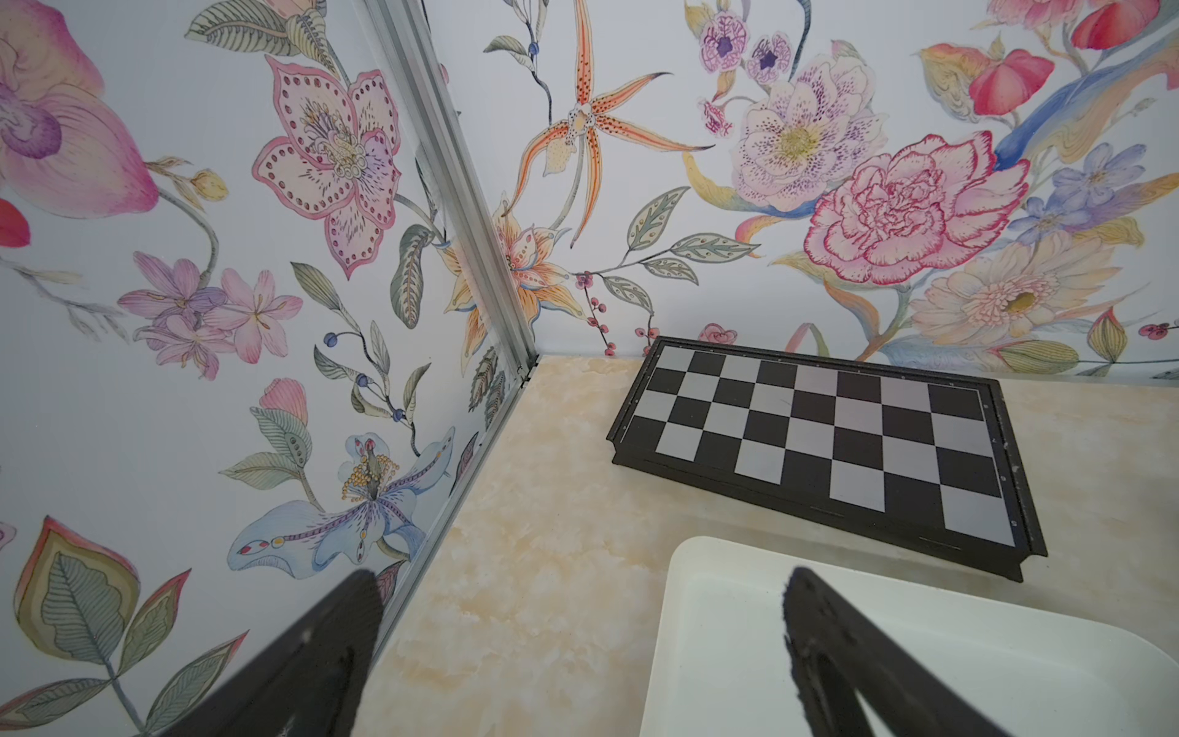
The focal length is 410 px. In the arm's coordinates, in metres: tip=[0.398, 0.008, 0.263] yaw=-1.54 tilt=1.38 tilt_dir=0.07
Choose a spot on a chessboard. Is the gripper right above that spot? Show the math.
Chessboard: pixel (823, 440)
Going straight down, the gripper lands: below the image
Gap right in the image: about 0.170 m
Gap up in the image: about 0.196 m
Image right, in the arm's axes = (cos(yaw), sin(yaw)) = (cos(-1.54), sin(-1.54)) = (0.031, -1.000)
Image up, in the arm's axes = (-sin(yaw), cos(yaw)) = (1.000, 0.031)
Move = gap right * image right + gap up * image up = 0.170 * (0.031, -1.000) + 0.196 * (1.000, 0.031) = (0.201, -0.164) m
New position = tip + move = (0.398, 0.008) + (0.201, -0.164) = (0.599, -0.156) m
Distance to move = sqrt(0.201^2 + (-0.164)^2) = 0.259 m
Lined up (within 0.02 m)? 0.259 >= 0.02, so no
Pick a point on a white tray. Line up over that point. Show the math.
White tray: pixel (957, 637)
Going straight down, the gripper lands: below the image
Gap right in the image: about 0.200 m
Gap up in the image: about 0.063 m
Image right, in the arm's axes = (cos(yaw), sin(yaw)) = (cos(-1.54), sin(-1.54)) = (0.031, -1.000)
Image up, in the arm's axes = (-sin(yaw), cos(yaw)) = (1.000, 0.031)
Move = gap right * image right + gap up * image up = 0.200 * (0.031, -1.000) + 0.063 * (1.000, 0.031) = (0.069, -0.198) m
New position = tip + move = (0.398, 0.008) + (0.069, -0.198) = (0.467, -0.190) m
Distance to move = sqrt(0.069^2 + (-0.198)^2) = 0.210 m
Lined up to begin with (within 0.02 m)? 0.210 >= 0.02, so no
